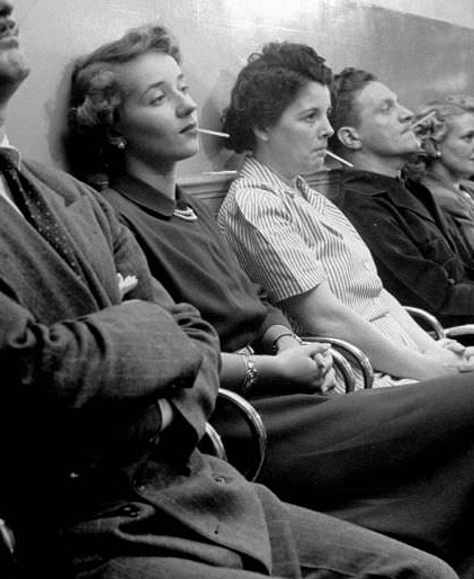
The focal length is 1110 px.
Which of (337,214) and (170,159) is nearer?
(170,159)

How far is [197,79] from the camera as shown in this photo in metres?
3.02

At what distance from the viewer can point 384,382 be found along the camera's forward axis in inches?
107

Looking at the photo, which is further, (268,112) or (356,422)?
(268,112)

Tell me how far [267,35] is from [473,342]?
1.12 metres

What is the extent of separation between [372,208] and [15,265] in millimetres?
1855

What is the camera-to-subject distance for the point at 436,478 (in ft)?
6.81

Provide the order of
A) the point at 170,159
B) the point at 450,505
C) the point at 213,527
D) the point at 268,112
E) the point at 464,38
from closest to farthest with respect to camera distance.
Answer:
1. the point at 213,527
2. the point at 450,505
3. the point at 170,159
4. the point at 268,112
5. the point at 464,38

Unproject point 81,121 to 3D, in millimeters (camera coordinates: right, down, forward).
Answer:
(-340, -368, 2440)

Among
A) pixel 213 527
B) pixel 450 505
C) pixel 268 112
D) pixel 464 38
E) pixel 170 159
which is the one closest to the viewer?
pixel 213 527

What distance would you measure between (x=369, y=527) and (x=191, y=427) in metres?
0.54

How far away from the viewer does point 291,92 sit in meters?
2.98

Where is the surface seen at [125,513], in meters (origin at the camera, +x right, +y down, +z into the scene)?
(-0.15, 0.31, 1.53)

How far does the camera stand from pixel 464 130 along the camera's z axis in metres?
3.92

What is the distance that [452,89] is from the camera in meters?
4.89

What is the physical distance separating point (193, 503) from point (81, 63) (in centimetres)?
128

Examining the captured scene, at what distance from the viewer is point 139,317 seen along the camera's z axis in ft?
5.20

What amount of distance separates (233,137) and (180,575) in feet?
5.77

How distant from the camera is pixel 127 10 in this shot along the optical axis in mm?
2727

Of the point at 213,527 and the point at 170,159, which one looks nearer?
the point at 213,527

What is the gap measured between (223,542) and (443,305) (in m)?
1.75

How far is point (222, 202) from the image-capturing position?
288 centimetres

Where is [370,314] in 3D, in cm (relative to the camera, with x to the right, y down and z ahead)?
(35, 6, 288)
